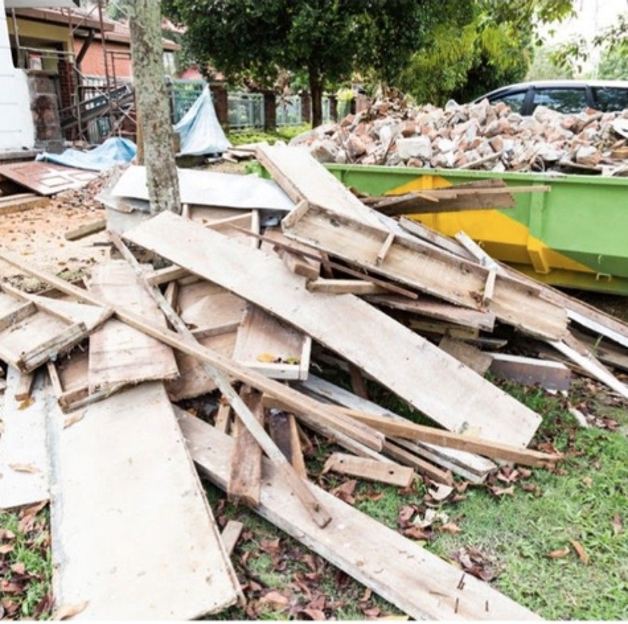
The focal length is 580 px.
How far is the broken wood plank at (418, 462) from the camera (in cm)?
296.3
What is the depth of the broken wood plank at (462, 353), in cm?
361.3
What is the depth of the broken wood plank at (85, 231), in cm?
505.3
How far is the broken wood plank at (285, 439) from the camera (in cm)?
301.0
